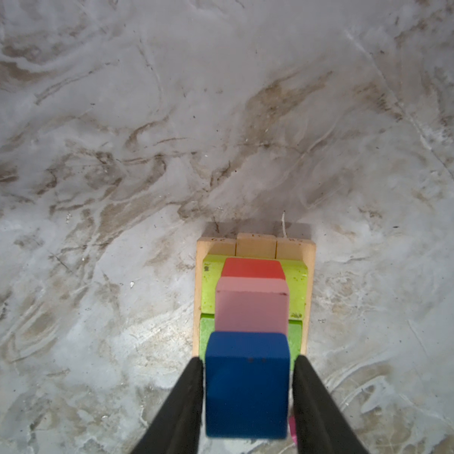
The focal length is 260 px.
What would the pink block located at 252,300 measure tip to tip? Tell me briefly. I'd put the pink block located at 252,300 at 0.029m.
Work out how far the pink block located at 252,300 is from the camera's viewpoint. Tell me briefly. Its depth is about 0.100m.
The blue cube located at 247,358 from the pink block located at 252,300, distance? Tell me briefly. Roughly 0.020m in a straight line.
